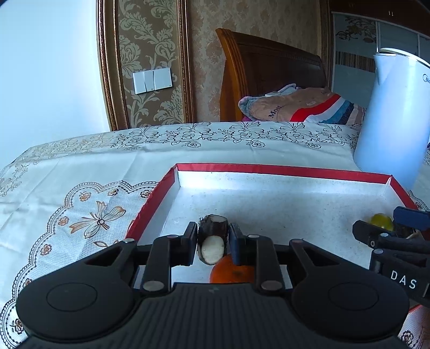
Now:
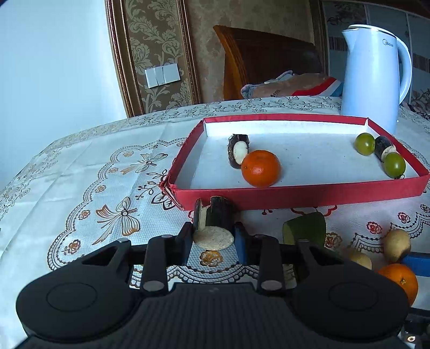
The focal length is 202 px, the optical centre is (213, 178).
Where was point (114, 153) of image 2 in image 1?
[70, 191]
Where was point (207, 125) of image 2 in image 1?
[180, 173]
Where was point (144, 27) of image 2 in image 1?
[137, 25]
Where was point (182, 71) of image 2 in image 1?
[175, 77]
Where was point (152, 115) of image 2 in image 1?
[129, 133]
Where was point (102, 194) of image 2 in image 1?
[46, 260]
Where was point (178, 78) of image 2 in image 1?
[170, 85]
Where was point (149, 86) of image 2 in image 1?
[136, 91]
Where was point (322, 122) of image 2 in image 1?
[336, 180]
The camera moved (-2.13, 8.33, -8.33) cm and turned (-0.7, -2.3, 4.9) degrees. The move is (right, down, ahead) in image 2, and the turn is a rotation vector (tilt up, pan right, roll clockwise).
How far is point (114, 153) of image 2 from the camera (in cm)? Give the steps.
In image 1: (70, 191)
Lens distortion: too large to triangulate
Estimated depth ≈ 35.1 cm
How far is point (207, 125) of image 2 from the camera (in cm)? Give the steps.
In image 1: (180, 173)
Lens distortion: small
Without the rotation = (180, 173) rotated by (0.7, 2.3, -4.9) degrees = (188, 173)
Parallax in y = 173 - 125 = 48 px
Pixels from centre = 173 - 178 = -5 px
Depth = (focal length · move down - pixels from centre · move ahead) / parallax = (202 · 8.33 - (-5) · (-8.33)) / 48 = (1682.66 - 41.65) / 48 = 1641.01 / 48 = 34.2 cm
